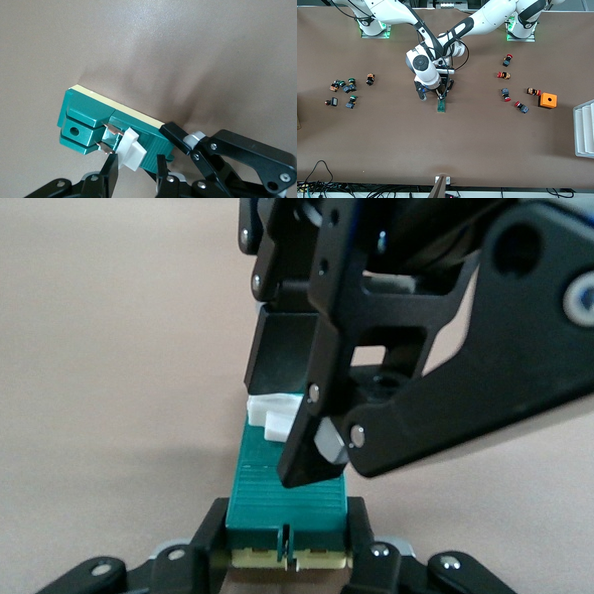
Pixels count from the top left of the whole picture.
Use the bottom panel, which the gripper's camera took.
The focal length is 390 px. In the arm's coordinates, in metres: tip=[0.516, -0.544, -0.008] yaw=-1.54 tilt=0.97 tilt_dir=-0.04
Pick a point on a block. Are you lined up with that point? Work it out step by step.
Block: pixel (283, 502)
Going straight down, the gripper lands at: (289, 519)
Offset right in the image ≈ -0.003 m
Offset up in the image ≈ -0.010 m (measured in the arm's xy plane; from this camera angle, the point appears above the landing spot)
Image right, in the arm's axes = (cos(yaw), sin(yaw)) = (cos(-1.54), sin(-1.54)) = (0.031, -1.000)
Image up, in the arm's axes = (-sin(yaw), cos(yaw)) = (1.000, 0.031)
Move = offset right × image right + offset up × image up = -0.003 × (0.031, -1.000) + (-0.010) × (1.000, 0.031) = (-0.010, 0.003) m
Target = tip + move = (0.516, -0.544) + (-0.010, 0.003) = (0.506, -0.541) m
Distance to move = √((-0.010)² + 0.003²) = 0.010 m
Lined up (within 0.02 m)? 0.010 < 0.02, so yes
